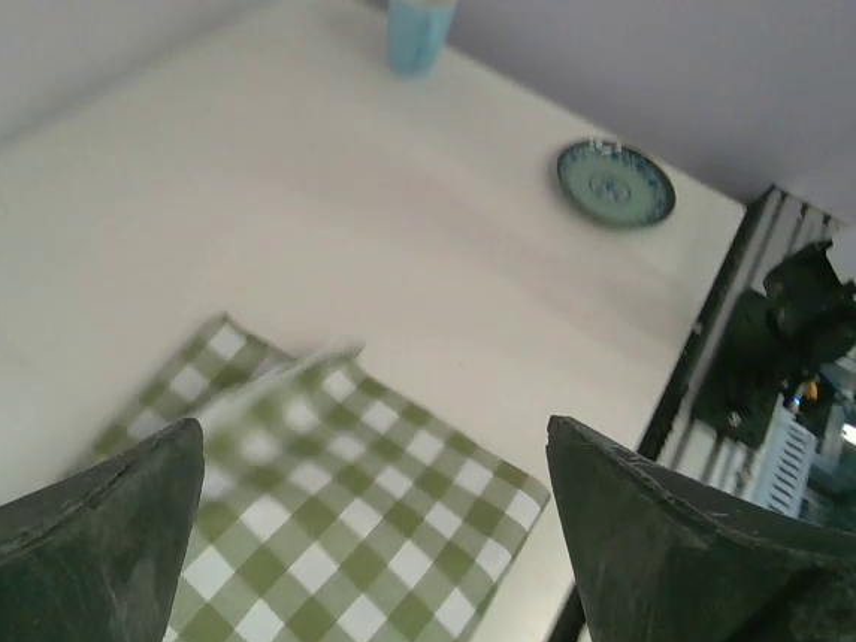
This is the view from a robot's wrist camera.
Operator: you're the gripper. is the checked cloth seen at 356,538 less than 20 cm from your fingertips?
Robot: no
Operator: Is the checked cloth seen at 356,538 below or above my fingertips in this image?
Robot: below
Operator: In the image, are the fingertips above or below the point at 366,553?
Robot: above
